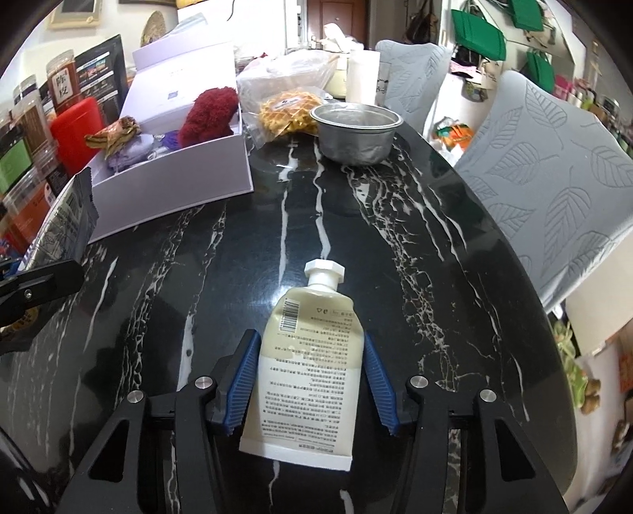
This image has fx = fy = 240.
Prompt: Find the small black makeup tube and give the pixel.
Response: This photo doesn't show any small black makeup tube.

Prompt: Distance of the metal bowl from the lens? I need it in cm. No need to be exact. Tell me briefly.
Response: Approximately 19 cm.

